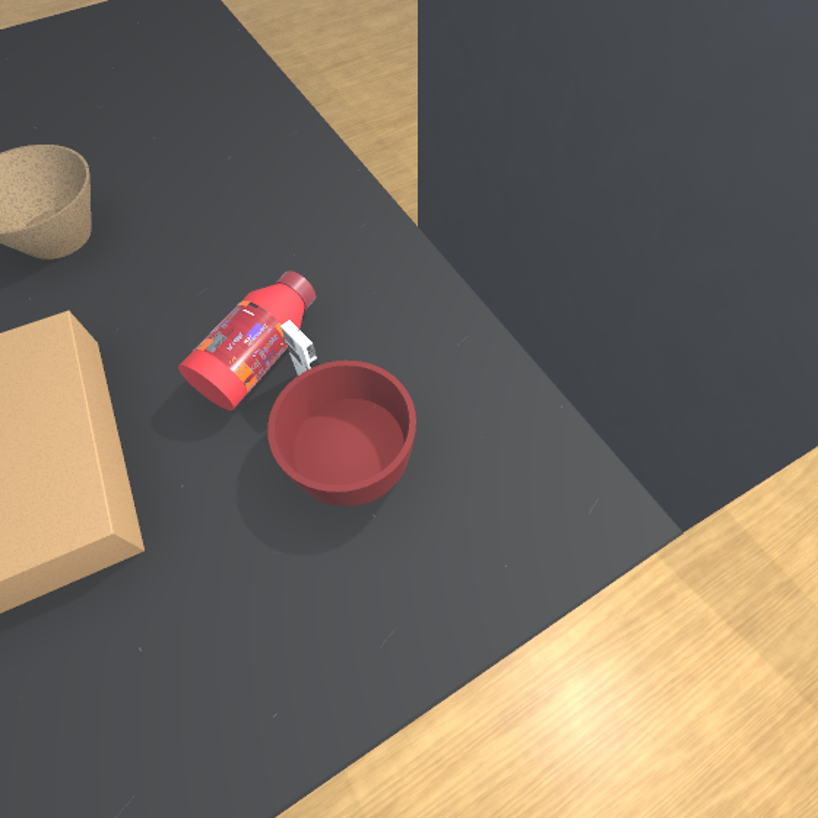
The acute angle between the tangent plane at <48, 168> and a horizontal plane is 64 degrees.
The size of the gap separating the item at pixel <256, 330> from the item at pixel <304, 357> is 1.2 cm.
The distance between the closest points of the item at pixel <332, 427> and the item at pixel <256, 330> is 3.5 cm.
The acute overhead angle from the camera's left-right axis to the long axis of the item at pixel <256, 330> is 59 degrees.
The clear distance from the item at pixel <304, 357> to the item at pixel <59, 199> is 22.2 cm.
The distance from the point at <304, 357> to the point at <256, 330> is 4.6 cm.
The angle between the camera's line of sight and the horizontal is 61 degrees.
